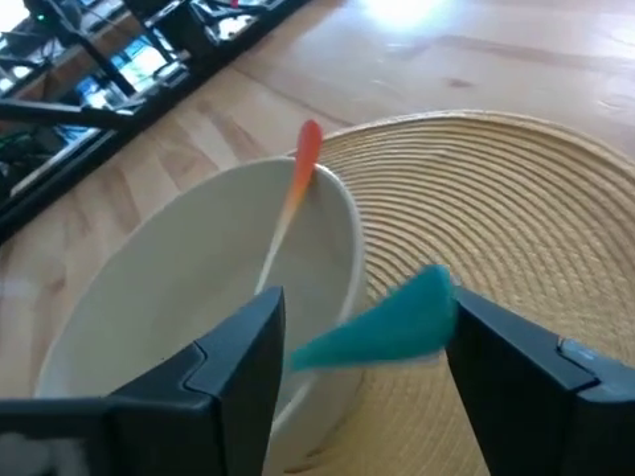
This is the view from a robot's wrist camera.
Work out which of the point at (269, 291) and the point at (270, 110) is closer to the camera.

The point at (269, 291), by the look of it.

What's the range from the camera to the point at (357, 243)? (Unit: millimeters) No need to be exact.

Maybe 158 millimeters.

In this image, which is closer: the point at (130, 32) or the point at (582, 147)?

The point at (582, 147) is the nearer one.

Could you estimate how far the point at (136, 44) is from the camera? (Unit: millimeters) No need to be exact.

1402 millimeters from the camera.

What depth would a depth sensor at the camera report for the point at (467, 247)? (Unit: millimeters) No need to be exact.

Roughly 214 millimeters from the viewpoint.

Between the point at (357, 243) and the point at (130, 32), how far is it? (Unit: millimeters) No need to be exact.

About 1513 millimeters.

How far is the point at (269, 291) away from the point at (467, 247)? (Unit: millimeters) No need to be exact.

~143 millimeters

